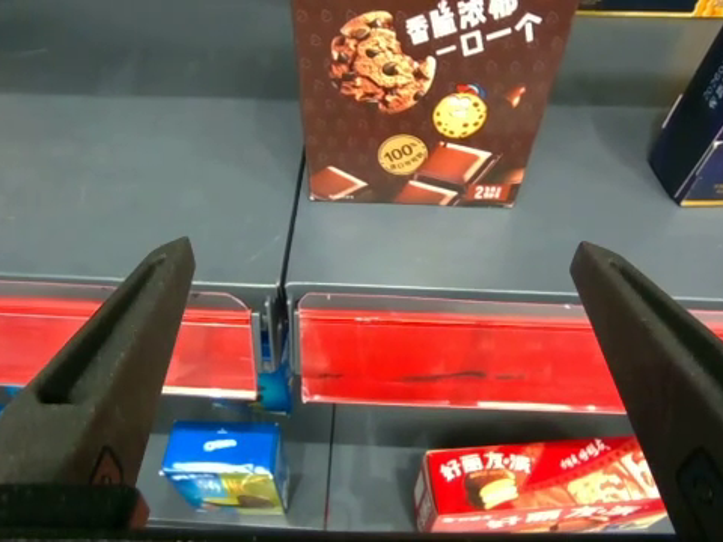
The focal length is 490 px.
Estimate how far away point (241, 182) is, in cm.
23.2
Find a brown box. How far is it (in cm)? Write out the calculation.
Location: (430, 70)
Edge pixels: (303, 103), (546, 103)
Span in the image = 546 - 303 = 243 px
Real span ~ 9.2 cm
Distance from the camera = focal length * real span / span in the image = 490 * 9.2 / 243 = 18.6 cm
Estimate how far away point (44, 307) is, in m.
0.199
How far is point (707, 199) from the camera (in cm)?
21.6
